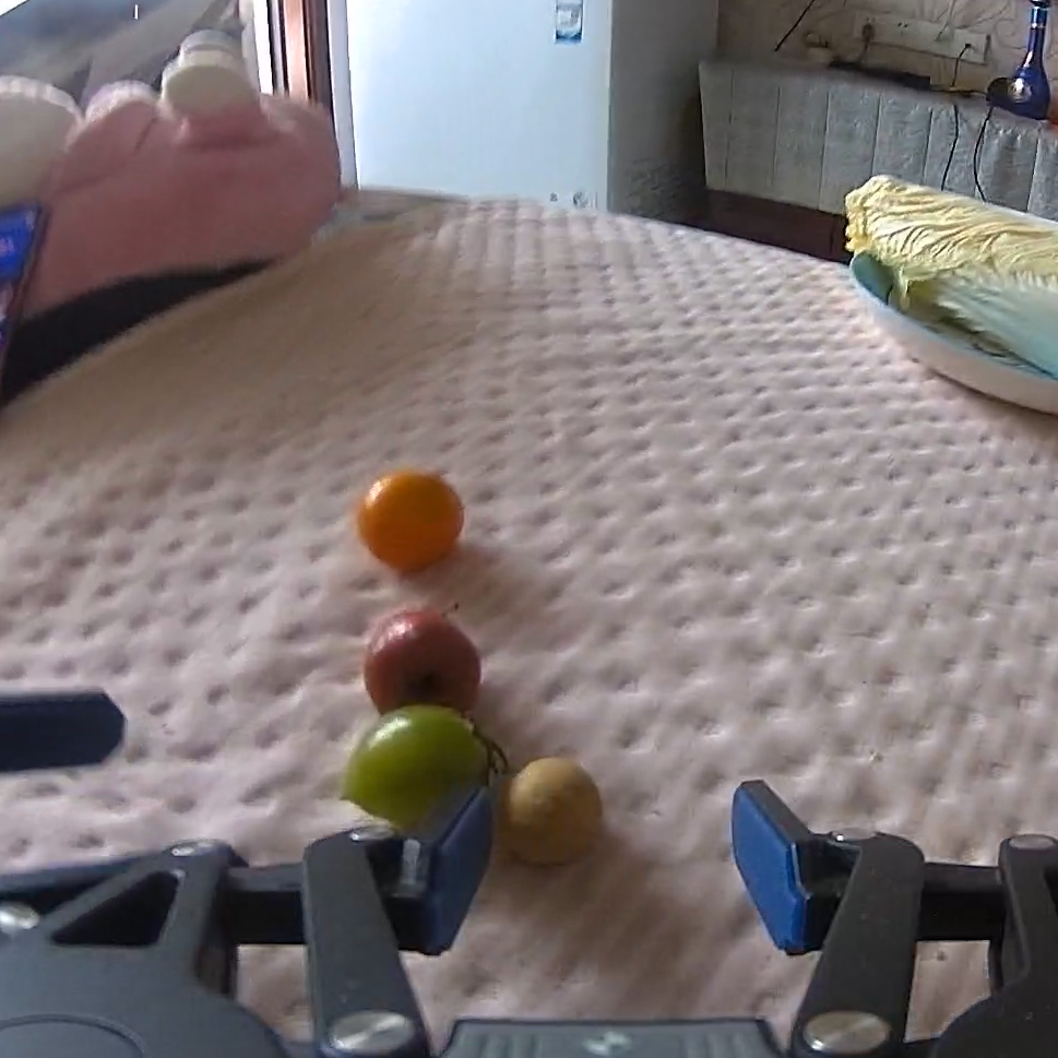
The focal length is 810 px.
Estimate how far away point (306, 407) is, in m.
0.333
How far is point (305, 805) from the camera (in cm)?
18.6
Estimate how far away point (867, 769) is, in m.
0.200
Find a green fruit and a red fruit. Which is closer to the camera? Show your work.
Green fruit: pixel (419, 756), depth ≈ 17.2 cm
Red fruit: pixel (419, 656), depth ≈ 19.3 cm
Depths: 17.2 < 19.3
Closer to the camera: green fruit
